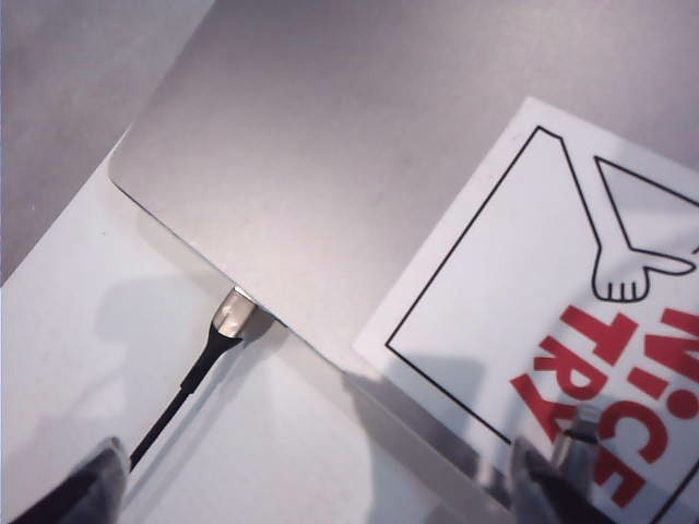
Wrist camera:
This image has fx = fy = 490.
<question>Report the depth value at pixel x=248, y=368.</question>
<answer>18.2 centimeters, roughly.</answer>
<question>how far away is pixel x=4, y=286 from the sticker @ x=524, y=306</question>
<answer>Estimated: 23.9 centimeters.</answer>
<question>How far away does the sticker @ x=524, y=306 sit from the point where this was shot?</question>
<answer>Roughly 13.4 centimeters.</answer>
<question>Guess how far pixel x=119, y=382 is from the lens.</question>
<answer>I'd estimate 20.1 centimeters.</answer>
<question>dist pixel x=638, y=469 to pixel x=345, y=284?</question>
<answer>Roughly 8.9 centimeters.</answer>
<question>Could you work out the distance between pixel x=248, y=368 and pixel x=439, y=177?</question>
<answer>I'd say 9.7 centimeters.</answer>
